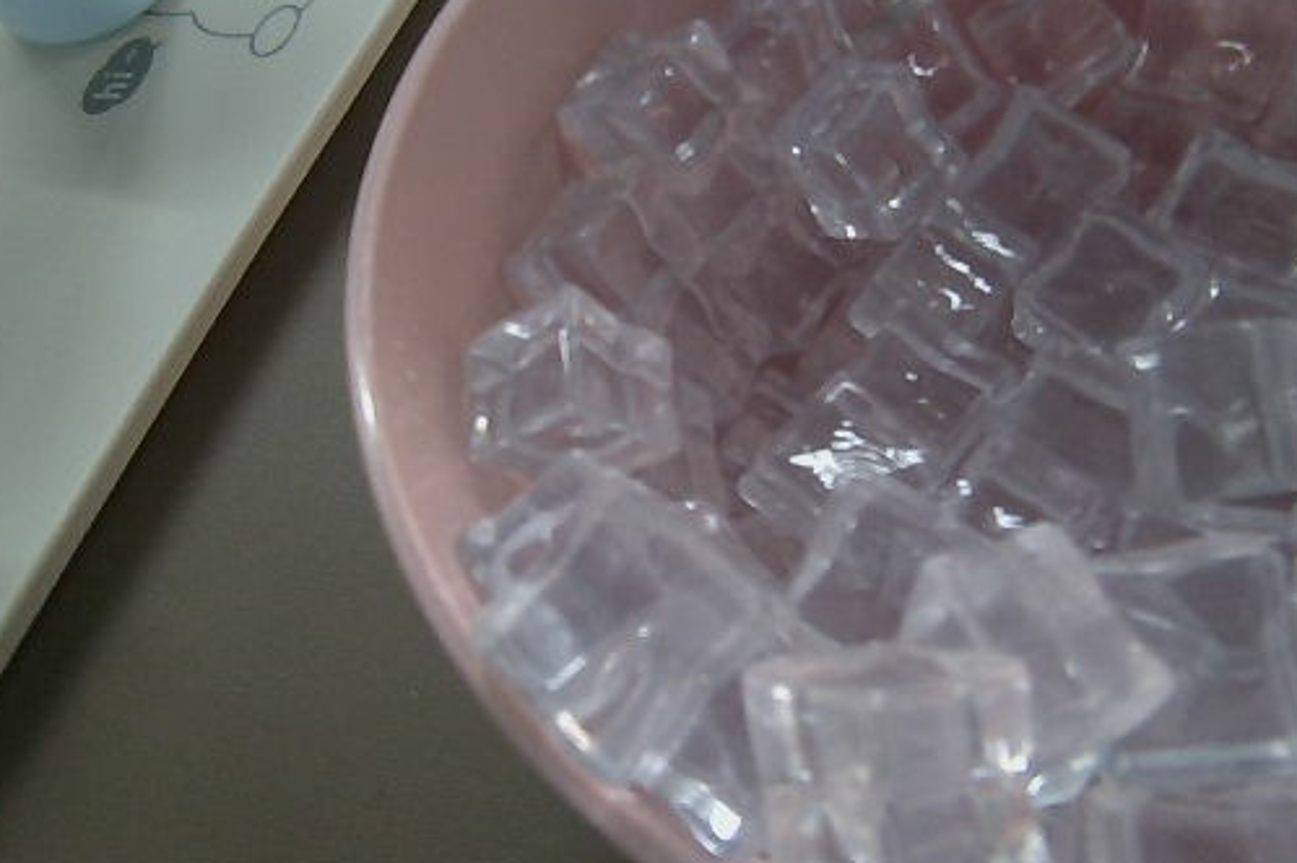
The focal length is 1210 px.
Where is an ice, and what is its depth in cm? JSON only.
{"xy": [890, 749], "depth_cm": 12.8}
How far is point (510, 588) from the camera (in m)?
0.141
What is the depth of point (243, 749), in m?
0.232
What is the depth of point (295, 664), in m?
0.239
